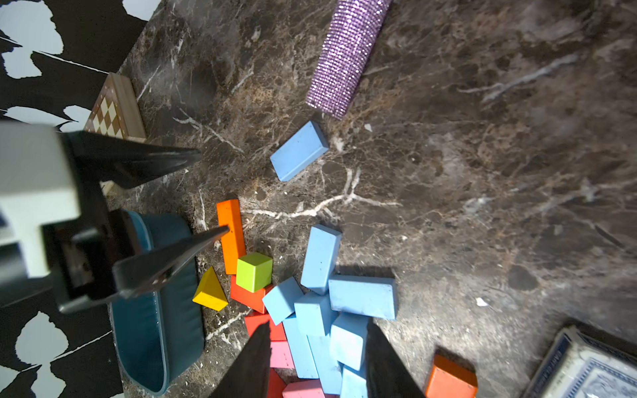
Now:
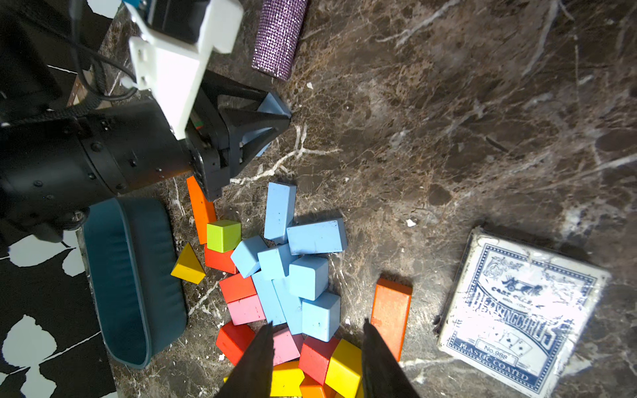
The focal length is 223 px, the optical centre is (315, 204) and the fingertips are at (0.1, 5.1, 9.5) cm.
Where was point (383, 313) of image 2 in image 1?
[439, 395]
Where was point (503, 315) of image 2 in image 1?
out of view
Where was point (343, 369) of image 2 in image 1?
out of view
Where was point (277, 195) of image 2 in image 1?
[321, 243]
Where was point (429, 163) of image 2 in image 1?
[513, 240]
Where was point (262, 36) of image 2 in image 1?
[321, 68]
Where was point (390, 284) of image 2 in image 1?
[450, 367]
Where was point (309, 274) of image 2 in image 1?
[356, 342]
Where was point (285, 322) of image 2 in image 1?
[317, 377]
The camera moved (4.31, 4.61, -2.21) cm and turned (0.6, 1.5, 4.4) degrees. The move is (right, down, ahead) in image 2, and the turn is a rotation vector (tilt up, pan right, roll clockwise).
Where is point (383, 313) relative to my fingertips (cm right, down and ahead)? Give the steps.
In image 1: (439, 395)
Lens distortion: small
With the camera's turn undone = (439, 395) rotated by (-0.6, -1.5, -4.4) degrees = (447, 386)
Disparity in y = 386 - 313 = 73 px
Pixels from centre = 386 - 204 = 182 px
Depth = (focal length * move down - pixels from centre * move ahead) / disparity = (223 * 4.61 - 182 * (-2.21)) / 73 = (1028.03 - (-402.22)) / 73 = 1430.25 / 73 = 19.6 cm
Right of the camera: about 5.9 cm
Down from the camera: about 9.0 cm
From the fingertips = (right, down, depth) - fingertips = (5.9, 9.0, 19.6) - (0.1, 5.1, 9.5) = (5.8, 3.9, 10.1) cm
Between the fingers? no
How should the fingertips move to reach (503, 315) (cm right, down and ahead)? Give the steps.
In image 1: out of view, so can't triangulate
Depth: about 15.2 cm
Right of the camera: about 12.8 cm
Down from the camera: about 7.1 cm
From the fingertips = (right, down, depth) - fingertips = (12.8, 7.1, 15.2) - (0.1, 5.1, 9.5) = (12.7, 2.0, 5.7) cm
Between the fingers? no
